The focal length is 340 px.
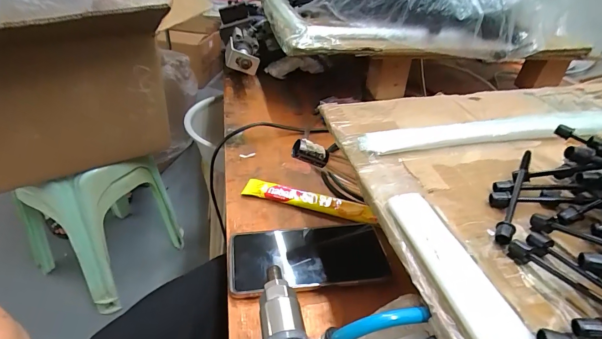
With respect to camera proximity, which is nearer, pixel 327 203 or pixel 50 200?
pixel 327 203

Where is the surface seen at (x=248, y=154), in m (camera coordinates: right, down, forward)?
(-0.079, -0.023, 0.513)

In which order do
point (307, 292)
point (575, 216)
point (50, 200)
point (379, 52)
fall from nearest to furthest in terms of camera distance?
point (575, 216) < point (307, 292) < point (379, 52) < point (50, 200)

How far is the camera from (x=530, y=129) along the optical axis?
0.315 metres

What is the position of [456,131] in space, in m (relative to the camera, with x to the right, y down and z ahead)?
(0.143, -0.034, 0.310)

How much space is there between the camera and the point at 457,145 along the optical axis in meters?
0.304

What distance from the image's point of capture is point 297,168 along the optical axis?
0.495 m

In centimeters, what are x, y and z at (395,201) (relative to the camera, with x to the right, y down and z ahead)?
(6.5, 2.2, 23.2)

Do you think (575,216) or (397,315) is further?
(575,216)

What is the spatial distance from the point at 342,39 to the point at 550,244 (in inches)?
17.66

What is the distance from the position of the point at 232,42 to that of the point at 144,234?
101.9 centimetres

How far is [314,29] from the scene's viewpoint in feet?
1.840

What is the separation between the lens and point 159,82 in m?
0.840

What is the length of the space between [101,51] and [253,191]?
0.525m

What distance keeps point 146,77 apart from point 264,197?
1.779 ft

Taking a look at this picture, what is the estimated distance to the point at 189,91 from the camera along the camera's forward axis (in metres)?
1.645

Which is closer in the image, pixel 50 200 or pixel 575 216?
pixel 575 216

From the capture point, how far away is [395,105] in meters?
0.386

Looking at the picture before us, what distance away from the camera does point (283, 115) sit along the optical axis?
0.640 meters

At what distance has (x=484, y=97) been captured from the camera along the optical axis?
401 mm

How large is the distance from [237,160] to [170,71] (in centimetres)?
122.3

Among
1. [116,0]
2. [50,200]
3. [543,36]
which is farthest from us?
[50,200]

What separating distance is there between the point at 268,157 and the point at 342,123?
188mm
